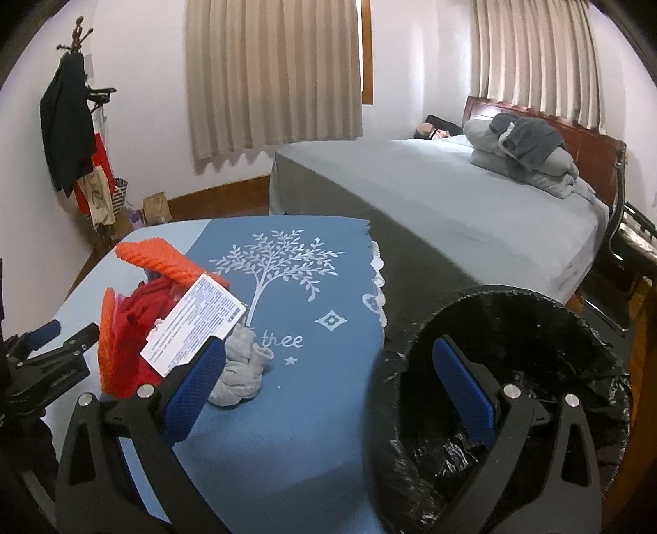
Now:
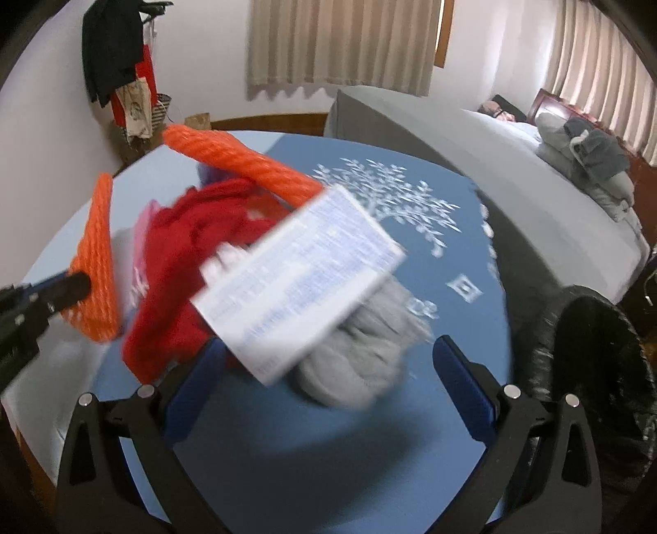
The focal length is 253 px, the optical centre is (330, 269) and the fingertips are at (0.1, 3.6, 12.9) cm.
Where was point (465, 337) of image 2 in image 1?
[321, 355]
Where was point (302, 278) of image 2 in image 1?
[190, 332]
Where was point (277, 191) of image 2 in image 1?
[181, 283]
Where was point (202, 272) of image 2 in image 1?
[146, 336]
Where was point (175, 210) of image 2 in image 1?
[131, 301]
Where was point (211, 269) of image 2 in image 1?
[149, 334]
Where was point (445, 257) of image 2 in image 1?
[317, 300]
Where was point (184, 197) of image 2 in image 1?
[136, 292]
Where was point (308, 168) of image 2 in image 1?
[224, 251]
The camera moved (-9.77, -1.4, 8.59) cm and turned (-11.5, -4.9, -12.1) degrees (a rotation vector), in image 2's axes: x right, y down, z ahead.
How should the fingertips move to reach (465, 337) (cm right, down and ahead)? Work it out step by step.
Same point in image 1: (321, 355)
Lens distortion: too large to triangulate
Depth by eye ≈ 16.4 cm
Right of the camera ≈ 10.1 cm
Down from the camera ≈ 5.0 cm
Offset = (right, down, depth) − fingertips = (10.1, 5.0, 16.4) − (0.1, 3.6, 12.9) = (10.0, 1.4, 3.5) cm
Would the fingertips close on that exact spot? no
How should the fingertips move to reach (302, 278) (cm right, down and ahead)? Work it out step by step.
Same point in image 1: (190, 332)
Lens distortion: too large to triangulate
Depth by eye ≈ 12.0 cm
Right of the camera = (x − centre x) × depth ÷ focal length = (302 − 330) × 12.0 ÷ 253 = -1.3 cm
Down from the camera = (y − centre y) × depth ÷ focal length = (278 − 269) × 12.0 ÷ 253 = 0.4 cm
Offset = (right, down, depth) − fingertips = (-1.3, 0.4, 12.0) − (0.1, 3.6, 12.9) = (-1.4, -3.2, -0.9) cm
Would the fingertips close on that exact spot? no
